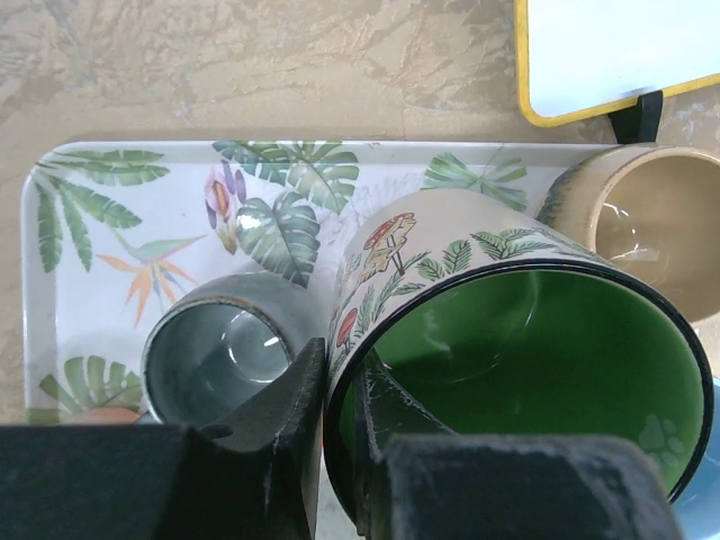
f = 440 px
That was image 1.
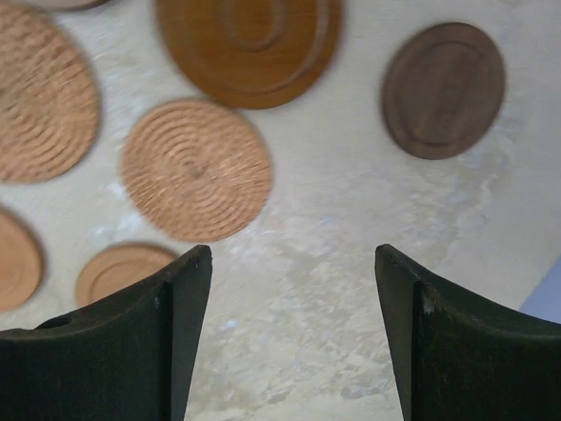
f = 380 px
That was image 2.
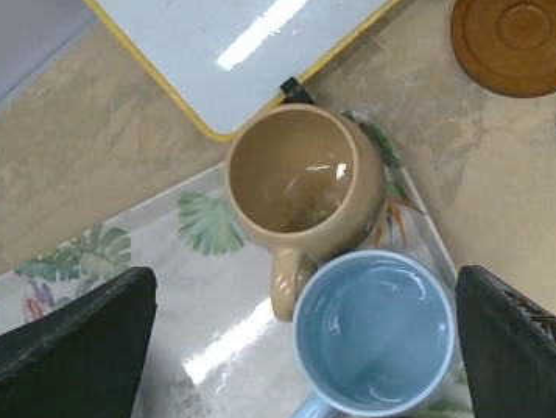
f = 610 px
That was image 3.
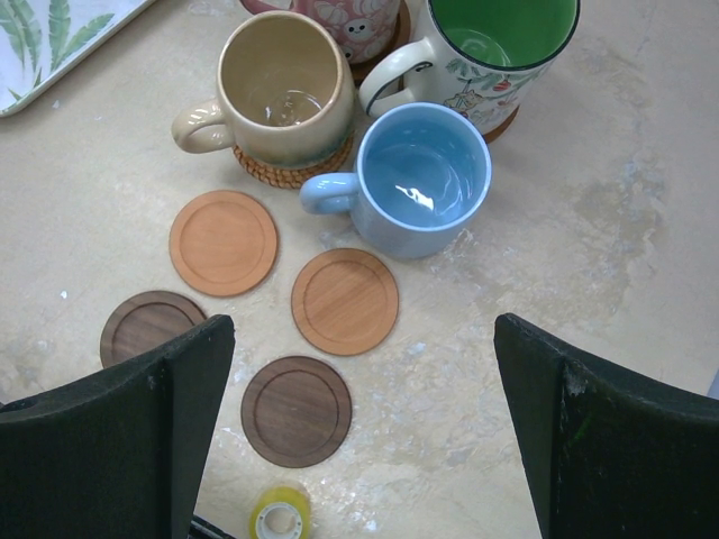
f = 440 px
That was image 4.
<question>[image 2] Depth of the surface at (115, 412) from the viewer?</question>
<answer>7.4 centimeters</answer>
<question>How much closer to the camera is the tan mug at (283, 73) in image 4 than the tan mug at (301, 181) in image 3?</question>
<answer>9.3 centimeters</answer>
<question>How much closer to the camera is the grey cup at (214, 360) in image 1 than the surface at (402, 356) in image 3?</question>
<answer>11.6 centimeters</answer>
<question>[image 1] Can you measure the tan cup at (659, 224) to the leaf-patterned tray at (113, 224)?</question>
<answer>35.8 centimeters</answer>
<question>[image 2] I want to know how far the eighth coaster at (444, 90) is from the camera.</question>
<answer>25.1 centimeters</answer>
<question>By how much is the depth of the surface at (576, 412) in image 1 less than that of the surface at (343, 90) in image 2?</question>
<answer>9.5 centimeters</answer>
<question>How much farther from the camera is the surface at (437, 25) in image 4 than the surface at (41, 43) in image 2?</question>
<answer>6.1 centimeters</answer>
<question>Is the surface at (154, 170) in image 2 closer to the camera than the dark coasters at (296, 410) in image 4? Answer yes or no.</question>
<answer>yes</answer>
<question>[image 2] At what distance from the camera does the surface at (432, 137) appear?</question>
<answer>26.1 centimeters</answer>
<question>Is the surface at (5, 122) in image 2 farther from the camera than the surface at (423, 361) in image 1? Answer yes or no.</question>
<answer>yes</answer>
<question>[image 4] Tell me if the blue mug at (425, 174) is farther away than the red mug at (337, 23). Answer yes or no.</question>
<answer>yes</answer>
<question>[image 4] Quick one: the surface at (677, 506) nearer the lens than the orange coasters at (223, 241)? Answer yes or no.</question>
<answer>yes</answer>
